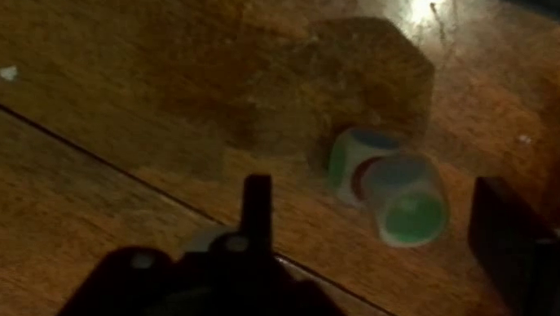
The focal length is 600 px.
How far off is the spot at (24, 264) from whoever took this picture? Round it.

~20 cm.

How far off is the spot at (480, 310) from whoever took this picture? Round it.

~23 cm.

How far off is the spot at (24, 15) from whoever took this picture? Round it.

~16 cm.

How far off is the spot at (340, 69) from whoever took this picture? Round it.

~18 cm.

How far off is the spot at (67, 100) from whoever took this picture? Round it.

~18 cm.

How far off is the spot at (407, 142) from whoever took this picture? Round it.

~20 cm.

